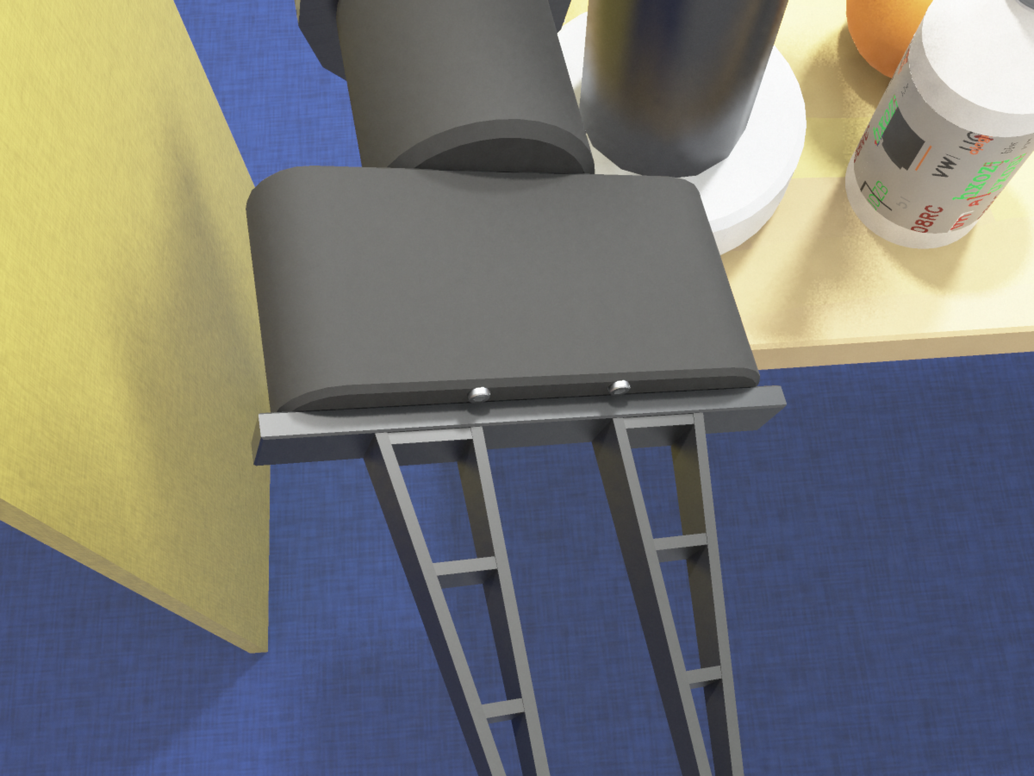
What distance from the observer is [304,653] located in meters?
1.215

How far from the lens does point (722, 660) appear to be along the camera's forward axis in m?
0.230

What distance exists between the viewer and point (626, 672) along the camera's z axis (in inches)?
47.47

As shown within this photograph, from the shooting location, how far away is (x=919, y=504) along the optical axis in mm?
1273

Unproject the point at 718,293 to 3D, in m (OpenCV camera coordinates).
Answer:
(0.049, -0.023, 0.263)

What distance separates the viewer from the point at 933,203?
1.551 feet

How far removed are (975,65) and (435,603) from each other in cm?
31.5

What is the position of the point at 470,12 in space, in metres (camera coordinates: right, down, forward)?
(-0.011, -0.091, 0.260)

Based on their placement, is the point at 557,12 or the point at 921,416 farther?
the point at 921,416

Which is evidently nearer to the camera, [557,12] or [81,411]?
[557,12]

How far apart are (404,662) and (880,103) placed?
90.2 centimetres

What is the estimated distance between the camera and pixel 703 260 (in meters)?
0.266

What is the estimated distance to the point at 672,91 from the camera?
1.389 feet

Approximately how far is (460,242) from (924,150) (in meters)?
0.280

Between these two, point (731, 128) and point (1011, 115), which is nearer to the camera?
point (1011, 115)

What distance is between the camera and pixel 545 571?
49.10 inches

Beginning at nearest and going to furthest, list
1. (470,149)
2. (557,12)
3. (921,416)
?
(470,149)
(557,12)
(921,416)

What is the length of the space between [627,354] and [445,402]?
0.044 meters

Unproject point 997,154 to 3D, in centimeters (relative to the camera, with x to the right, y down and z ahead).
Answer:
(19.4, -9.4, 43.5)

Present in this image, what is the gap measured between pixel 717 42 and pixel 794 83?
119 mm

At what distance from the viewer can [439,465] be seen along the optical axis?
1293mm

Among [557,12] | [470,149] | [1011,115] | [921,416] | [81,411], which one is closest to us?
[470,149]

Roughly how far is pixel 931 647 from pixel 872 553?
12.0cm
